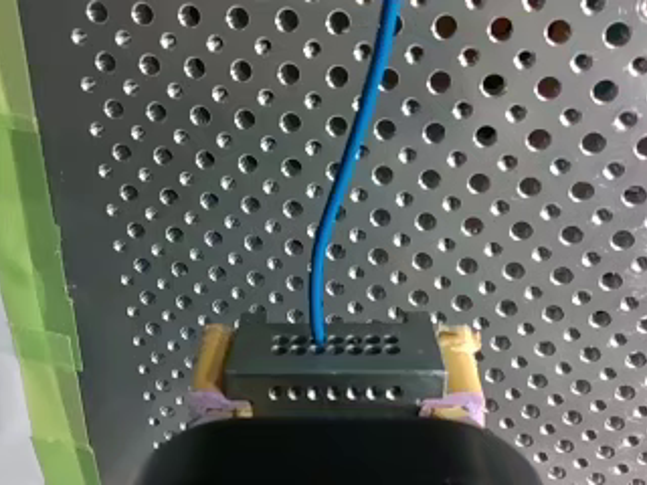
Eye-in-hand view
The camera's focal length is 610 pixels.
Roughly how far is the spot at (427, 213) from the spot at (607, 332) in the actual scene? 9.9 cm.
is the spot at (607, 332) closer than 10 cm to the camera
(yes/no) No.
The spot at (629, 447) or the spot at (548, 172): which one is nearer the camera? The spot at (548, 172).
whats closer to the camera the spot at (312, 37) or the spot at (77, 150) The spot at (312, 37).
